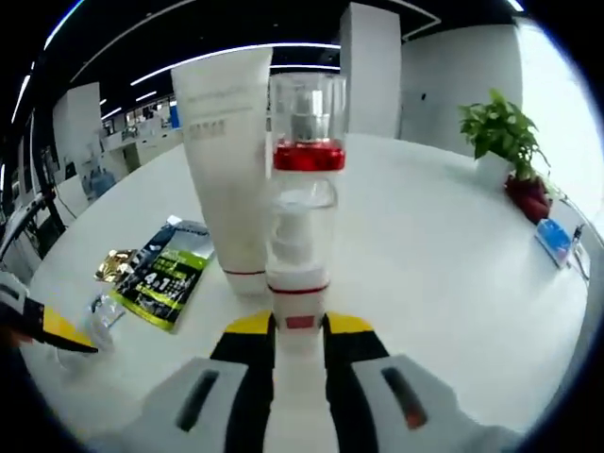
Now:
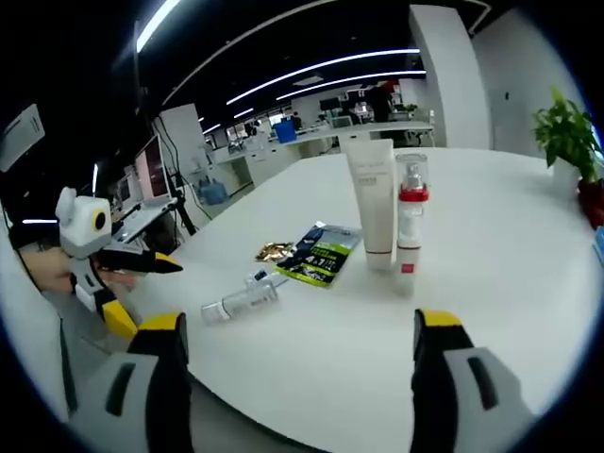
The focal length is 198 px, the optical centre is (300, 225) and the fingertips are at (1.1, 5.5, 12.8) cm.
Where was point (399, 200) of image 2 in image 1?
[276, 168]
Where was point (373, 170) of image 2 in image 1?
[222, 105]
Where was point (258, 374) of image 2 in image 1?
out of view
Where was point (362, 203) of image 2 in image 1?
[201, 177]
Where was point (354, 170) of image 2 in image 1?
[186, 111]
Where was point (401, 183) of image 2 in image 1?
[284, 134]
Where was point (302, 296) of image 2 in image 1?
[139, 344]
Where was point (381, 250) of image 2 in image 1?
[245, 270]
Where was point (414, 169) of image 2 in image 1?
[311, 99]
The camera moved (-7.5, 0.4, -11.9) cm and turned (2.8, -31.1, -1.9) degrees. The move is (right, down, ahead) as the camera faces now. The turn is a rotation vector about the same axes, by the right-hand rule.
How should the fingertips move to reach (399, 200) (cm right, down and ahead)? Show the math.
Same point in image 1: (276, 168)
Lens distortion: small
Corrected for the turn = (276, 168) rotated by (-2.8, 31.1, 1.9) degrees = (391, 175)
Disparity in y = 175 - 200 = -25 px
Pixels from centre = 175 - 225 = -50 px
Depth = (focal length * move down - pixels from centre * move ahead) / disparity = (198 * 0.4 - (-50) * (-11.9)) / (-25) = (79.2 - 595) / (-25) = -515.8 / (-25) = 20.6 cm
Right of the camera: about 11.4 cm
Down from the camera: about -2.9 cm
From the fingertips = (right, down, depth) - fingertips = (11.4, -2.9, 20.6) - (1.1, 5.5, 12.8) = (10.3, -8.4, 7.8) cm
Between the fingers? no
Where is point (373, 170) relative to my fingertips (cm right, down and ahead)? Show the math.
Same point in image 1: (222, 105)
Lens distortion: too large to triangulate
Depth by eye: about 21.4 cm
Right of the camera: about 8.5 cm
Down from the camera: about -6.4 cm
From the fingertips = (right, down, depth) - fingertips = (8.5, -6.4, 21.4) - (1.1, 5.5, 12.8) = (7.4, -11.9, 8.6) cm
Between the fingers? no
